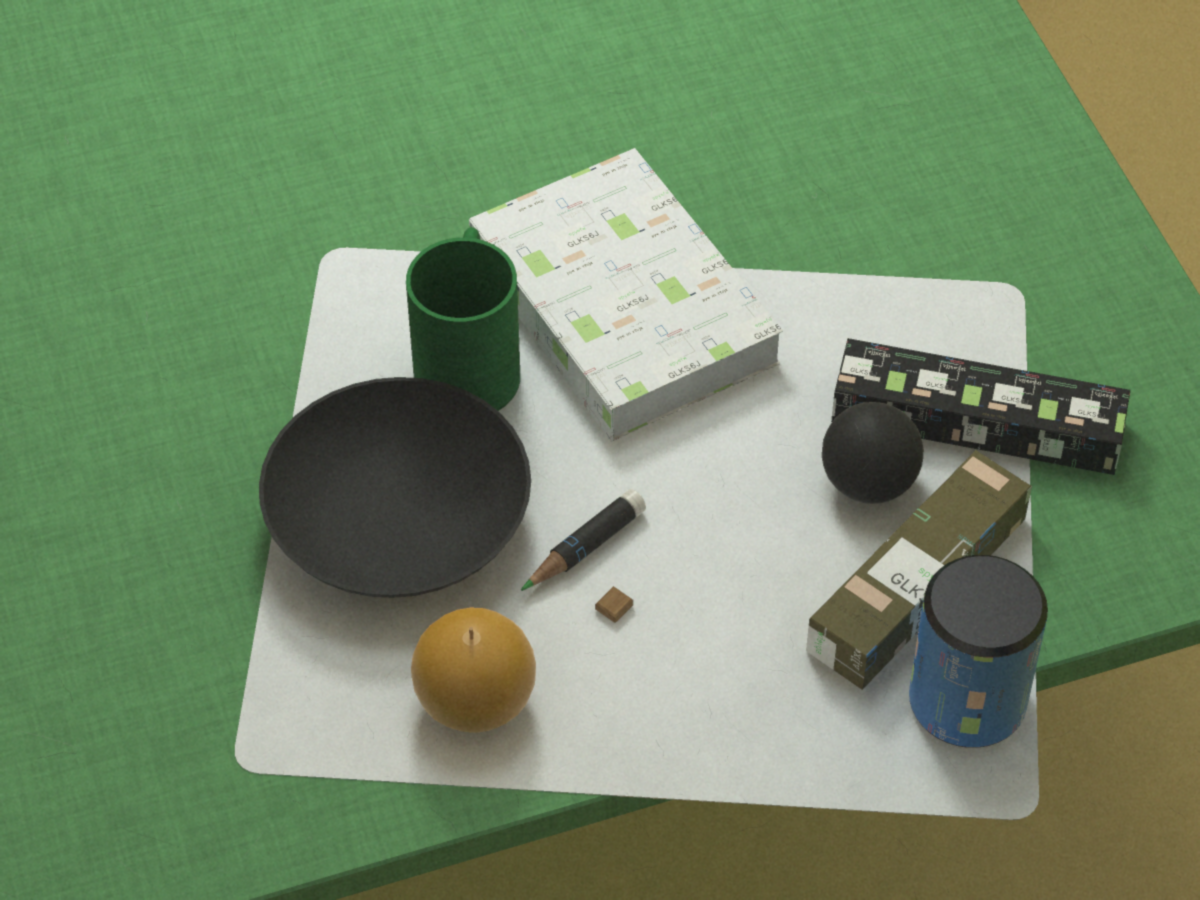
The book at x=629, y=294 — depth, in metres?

approx. 1.92 m

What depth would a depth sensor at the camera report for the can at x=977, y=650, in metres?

approx. 1.65 m

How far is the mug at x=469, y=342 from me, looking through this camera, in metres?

approx. 1.83 m

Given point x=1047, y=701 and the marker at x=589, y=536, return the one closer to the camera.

the marker at x=589, y=536

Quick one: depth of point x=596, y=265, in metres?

approx. 1.93 m

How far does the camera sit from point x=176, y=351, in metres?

approx. 1.93 m

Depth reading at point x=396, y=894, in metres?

approx. 2.45 m

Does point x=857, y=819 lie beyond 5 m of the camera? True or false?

false

